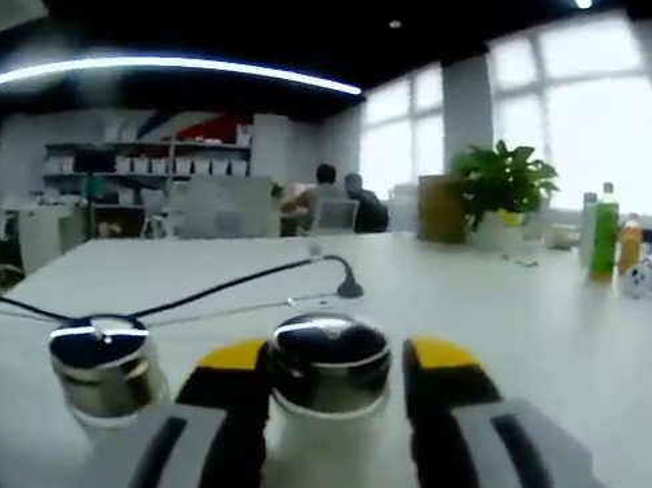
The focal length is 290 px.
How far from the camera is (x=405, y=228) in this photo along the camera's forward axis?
116.4 centimetres

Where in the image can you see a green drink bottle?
(604,233)

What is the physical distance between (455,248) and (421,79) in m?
3.122

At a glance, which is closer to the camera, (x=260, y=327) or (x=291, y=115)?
(x=260, y=327)

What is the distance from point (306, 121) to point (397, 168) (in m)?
2.563

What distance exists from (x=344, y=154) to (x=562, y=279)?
4525 millimetres

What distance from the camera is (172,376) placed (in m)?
0.188

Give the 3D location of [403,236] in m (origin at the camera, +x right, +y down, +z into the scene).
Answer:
(0.322, -0.028, 1.147)

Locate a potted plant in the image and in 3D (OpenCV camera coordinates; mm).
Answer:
(502, 189), at (571, -165, 767)

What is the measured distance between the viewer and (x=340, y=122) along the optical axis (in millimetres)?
4721

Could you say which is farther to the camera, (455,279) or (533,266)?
(533,266)

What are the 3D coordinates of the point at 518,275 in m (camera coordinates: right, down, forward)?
(0.421, 0.079, 0.511)

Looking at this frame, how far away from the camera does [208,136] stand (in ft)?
14.404

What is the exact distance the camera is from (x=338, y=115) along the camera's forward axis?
15.559 ft

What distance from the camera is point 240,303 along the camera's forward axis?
0.369m

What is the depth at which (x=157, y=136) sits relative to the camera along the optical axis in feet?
13.035

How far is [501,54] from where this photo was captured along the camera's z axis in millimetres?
1945

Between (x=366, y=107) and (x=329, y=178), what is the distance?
200.7 cm

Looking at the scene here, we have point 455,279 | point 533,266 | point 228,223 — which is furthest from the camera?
point 228,223

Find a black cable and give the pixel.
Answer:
[227,283]
